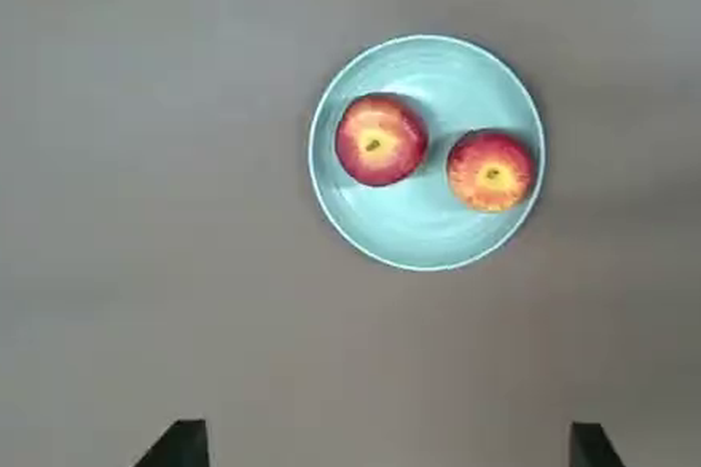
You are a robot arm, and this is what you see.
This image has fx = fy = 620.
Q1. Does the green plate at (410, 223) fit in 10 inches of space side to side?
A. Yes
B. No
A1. A. Yes

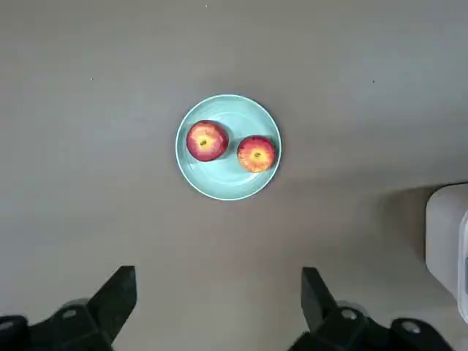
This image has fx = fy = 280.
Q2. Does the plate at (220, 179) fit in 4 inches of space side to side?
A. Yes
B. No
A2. B. No

